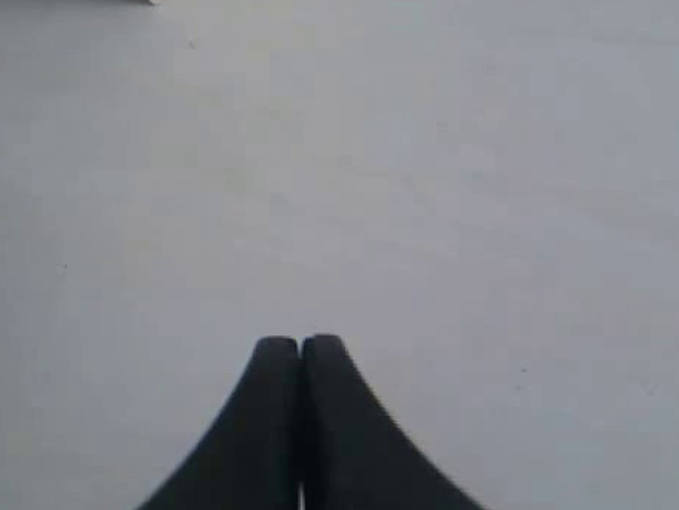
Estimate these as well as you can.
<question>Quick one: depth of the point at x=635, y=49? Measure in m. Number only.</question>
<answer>0.242</answer>
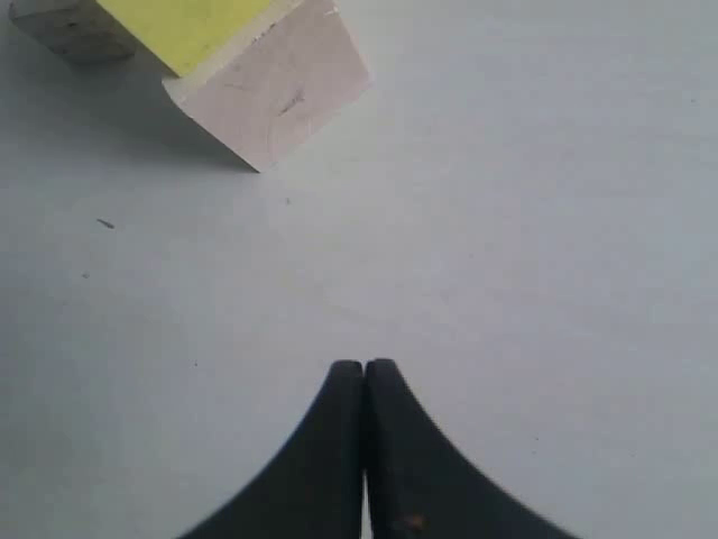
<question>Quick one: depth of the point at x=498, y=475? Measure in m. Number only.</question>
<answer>0.237</answer>
